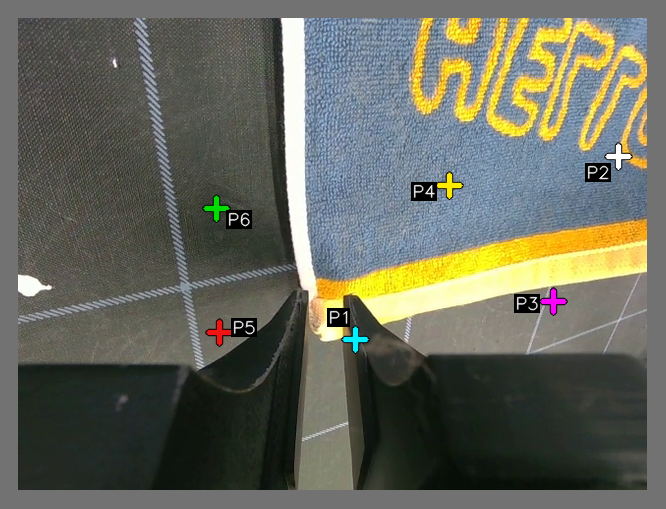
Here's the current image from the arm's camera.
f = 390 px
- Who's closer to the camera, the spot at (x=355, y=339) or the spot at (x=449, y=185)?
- The spot at (x=355, y=339)
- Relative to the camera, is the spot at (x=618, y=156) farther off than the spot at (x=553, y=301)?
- No
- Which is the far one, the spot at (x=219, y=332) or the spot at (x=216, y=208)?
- The spot at (x=219, y=332)
